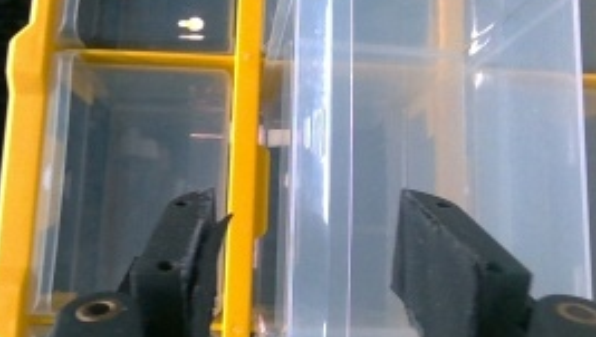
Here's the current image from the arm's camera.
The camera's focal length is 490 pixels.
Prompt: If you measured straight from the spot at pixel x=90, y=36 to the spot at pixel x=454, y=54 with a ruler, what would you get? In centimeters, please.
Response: 16.3

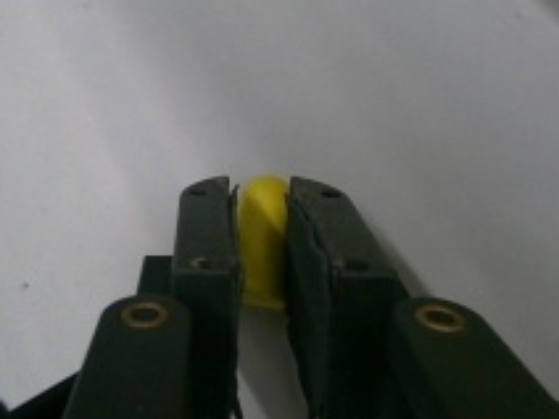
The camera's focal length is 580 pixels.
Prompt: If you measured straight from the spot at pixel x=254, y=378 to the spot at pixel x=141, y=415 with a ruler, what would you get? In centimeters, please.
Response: 5.8

